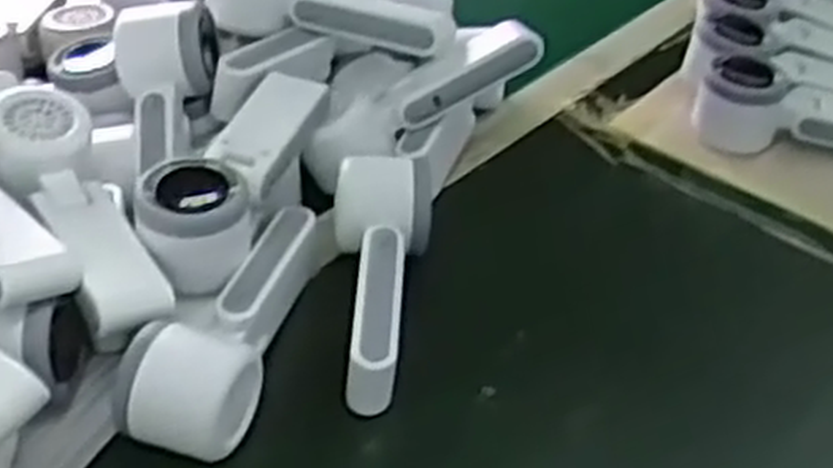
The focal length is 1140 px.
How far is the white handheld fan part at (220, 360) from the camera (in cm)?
59.6
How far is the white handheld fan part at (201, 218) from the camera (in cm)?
60.0
